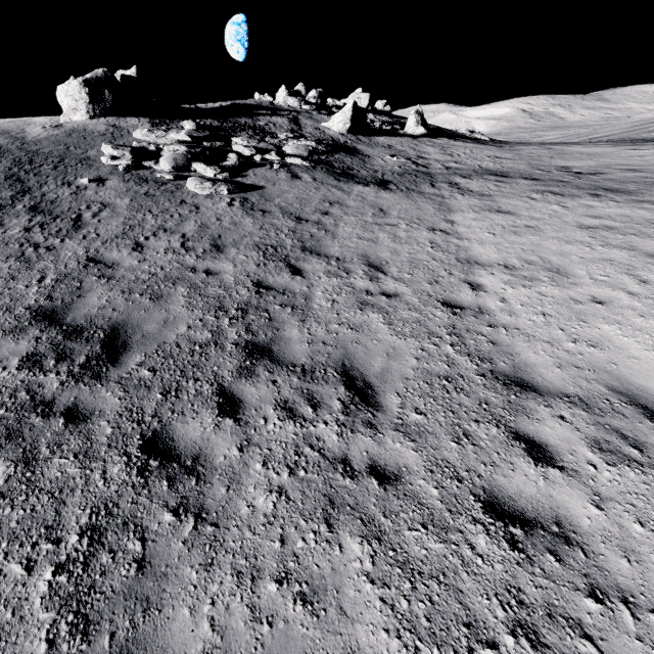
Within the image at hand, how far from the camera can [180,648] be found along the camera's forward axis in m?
2.73

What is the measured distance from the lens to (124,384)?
4.91m

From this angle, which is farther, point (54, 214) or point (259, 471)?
point (54, 214)

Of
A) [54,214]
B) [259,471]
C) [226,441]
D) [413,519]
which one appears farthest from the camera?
[54,214]

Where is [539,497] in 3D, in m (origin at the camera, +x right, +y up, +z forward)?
(2.39, -1.92, 3.69)

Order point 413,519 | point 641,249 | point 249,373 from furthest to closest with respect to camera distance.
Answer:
point 641,249 > point 249,373 > point 413,519

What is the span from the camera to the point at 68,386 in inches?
190

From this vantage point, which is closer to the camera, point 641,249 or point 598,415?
point 598,415

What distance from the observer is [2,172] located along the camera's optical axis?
11.5 metres

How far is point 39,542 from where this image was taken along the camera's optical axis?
3.27m

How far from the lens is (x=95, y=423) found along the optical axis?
14.3 ft

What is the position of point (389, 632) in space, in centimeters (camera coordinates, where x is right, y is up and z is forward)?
(54, -261, 280)

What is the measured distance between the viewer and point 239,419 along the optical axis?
4.55 m

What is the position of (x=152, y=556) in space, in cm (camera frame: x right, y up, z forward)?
(-172, -226, 323)

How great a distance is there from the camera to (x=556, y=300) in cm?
664

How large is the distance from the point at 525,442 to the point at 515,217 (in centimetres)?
870

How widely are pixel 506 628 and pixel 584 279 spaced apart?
274 inches

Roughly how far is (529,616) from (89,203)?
44.6 ft

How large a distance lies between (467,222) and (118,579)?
1139cm

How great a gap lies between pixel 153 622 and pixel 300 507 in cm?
156

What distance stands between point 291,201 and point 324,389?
28.9 feet

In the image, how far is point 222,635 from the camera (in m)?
2.79

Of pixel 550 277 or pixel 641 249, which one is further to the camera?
pixel 641 249
